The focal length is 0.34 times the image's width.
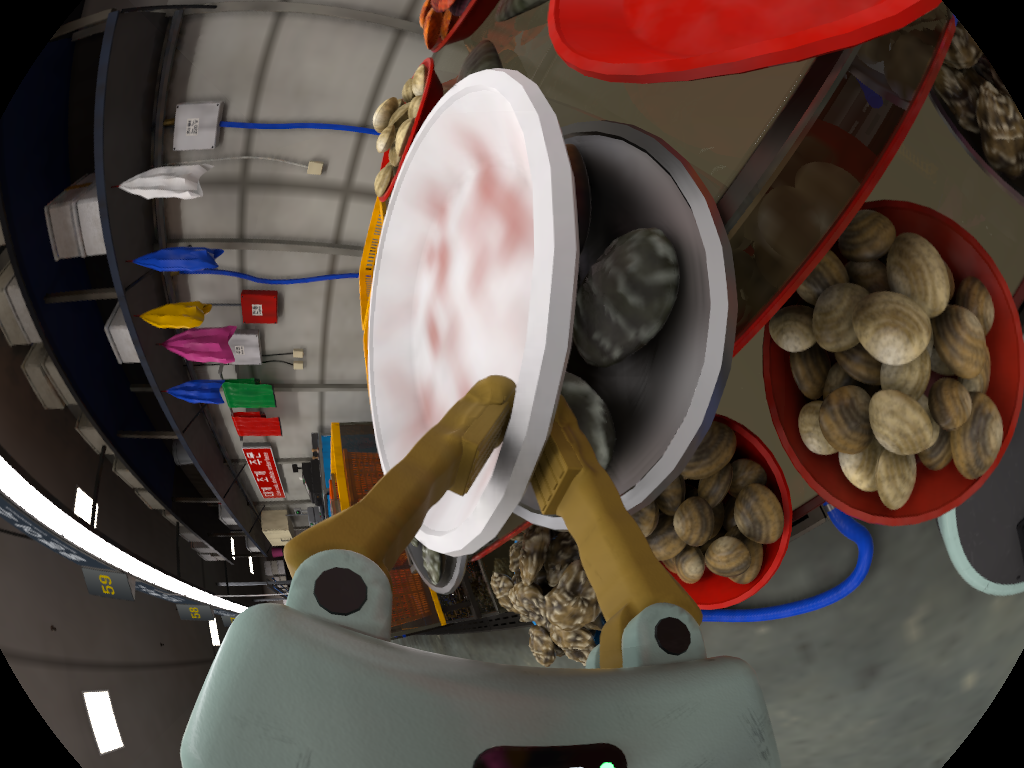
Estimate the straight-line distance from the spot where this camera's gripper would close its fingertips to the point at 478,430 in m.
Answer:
0.037

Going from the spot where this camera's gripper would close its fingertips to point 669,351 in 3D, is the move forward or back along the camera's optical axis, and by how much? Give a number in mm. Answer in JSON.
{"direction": "forward", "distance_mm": 39}

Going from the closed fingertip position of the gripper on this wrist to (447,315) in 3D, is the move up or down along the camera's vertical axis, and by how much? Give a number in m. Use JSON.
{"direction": "up", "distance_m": 0.061}

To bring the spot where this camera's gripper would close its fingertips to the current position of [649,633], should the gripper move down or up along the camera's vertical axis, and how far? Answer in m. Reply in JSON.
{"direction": "down", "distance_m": 0.038}

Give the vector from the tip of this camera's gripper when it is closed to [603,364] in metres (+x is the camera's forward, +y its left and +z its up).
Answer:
(0.066, -0.053, 0.023)

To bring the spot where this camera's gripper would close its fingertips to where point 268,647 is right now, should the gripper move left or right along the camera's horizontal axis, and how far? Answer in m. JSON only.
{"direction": "left", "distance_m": 0.030}

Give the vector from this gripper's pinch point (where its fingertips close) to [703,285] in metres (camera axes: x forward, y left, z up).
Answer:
(0.009, -0.090, 0.058)

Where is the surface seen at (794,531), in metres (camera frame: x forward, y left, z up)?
(0.578, -0.669, -0.349)

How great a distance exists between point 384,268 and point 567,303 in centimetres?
28.1

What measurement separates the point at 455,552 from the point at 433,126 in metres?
0.271

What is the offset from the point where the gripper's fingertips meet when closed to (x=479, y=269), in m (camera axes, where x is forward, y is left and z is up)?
(0.067, 0.021, 0.081)

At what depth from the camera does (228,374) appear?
2.115m

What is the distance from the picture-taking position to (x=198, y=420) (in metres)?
2.142

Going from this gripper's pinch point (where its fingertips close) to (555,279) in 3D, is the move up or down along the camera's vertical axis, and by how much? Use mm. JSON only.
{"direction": "up", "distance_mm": 39}

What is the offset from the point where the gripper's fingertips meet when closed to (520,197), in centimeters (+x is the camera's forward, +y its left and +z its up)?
(2.9, -0.3, 10.9)

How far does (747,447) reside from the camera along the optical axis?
1.375ft

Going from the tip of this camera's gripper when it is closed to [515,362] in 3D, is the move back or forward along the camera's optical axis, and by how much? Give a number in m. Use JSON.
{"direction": "forward", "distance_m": 0.034}

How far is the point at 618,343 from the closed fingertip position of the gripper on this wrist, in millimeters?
83

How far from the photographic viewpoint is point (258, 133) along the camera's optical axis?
3.488 ft

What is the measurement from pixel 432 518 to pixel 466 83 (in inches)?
10.01
